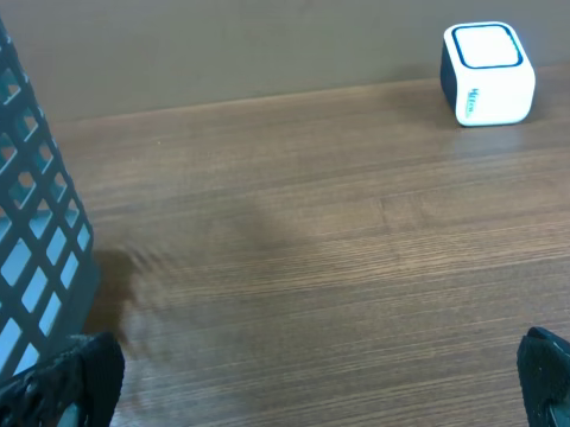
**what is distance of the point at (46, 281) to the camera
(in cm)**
24.5 centimeters.

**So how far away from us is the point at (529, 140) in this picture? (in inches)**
16.1 inches.

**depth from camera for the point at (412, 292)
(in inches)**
11.0 inches.

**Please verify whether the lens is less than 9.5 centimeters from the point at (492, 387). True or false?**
False.

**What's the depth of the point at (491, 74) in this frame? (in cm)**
41.6 centimeters.

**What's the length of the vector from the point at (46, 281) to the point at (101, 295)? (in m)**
0.080 meters.

